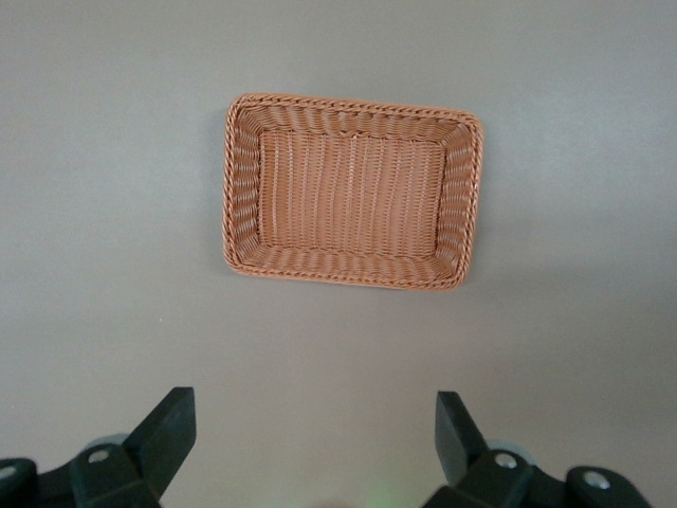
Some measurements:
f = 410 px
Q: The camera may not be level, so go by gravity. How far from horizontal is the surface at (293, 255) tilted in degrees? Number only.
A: 62
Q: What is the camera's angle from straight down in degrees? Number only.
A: 9
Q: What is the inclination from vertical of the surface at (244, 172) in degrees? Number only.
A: 22
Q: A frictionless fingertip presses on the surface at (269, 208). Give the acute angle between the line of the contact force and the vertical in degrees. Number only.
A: 0
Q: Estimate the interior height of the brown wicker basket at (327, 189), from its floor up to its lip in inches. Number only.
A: 2.6
